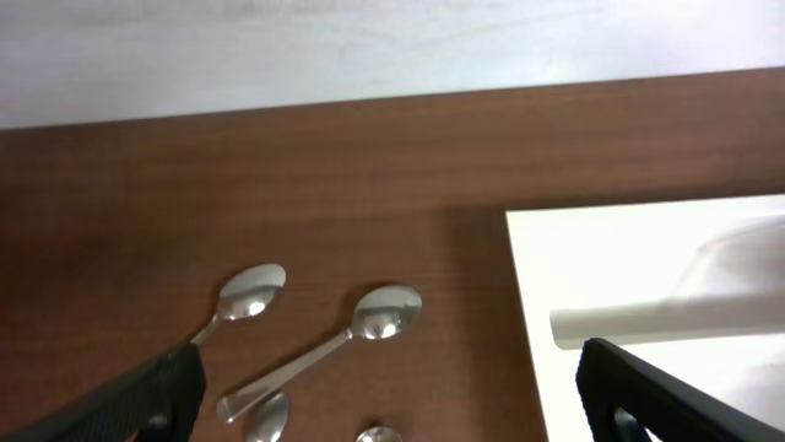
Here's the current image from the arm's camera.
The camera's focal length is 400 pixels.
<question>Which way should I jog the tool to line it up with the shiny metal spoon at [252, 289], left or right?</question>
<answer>Left</answer>
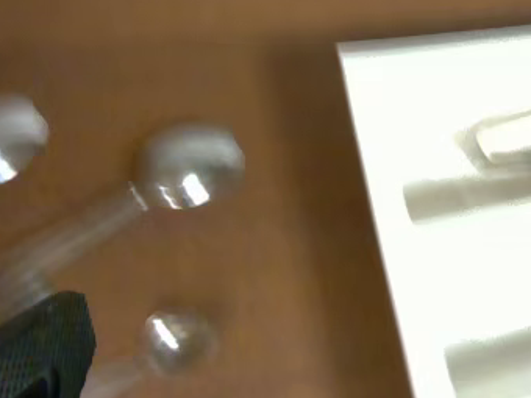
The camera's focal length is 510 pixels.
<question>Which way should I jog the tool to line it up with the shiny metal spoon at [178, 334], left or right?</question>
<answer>Left</answer>
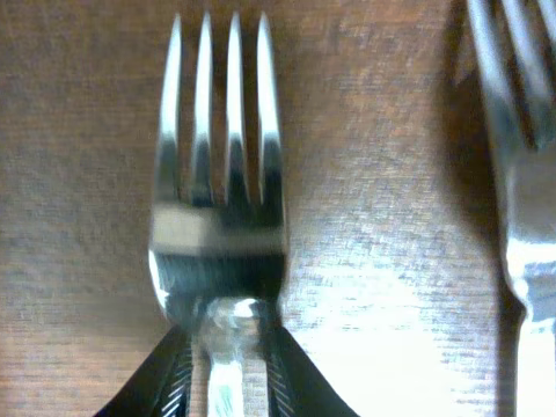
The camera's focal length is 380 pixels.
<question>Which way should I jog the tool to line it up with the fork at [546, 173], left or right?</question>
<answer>Right</answer>
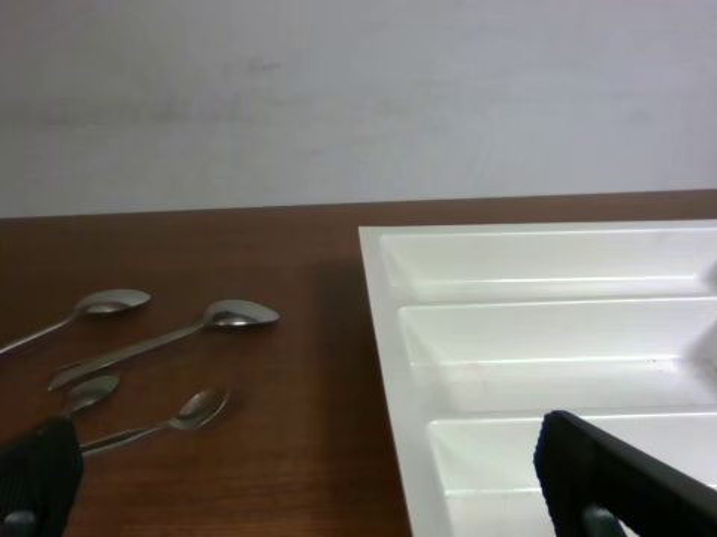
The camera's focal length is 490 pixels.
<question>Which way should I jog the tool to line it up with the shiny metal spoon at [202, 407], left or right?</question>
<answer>Left</answer>
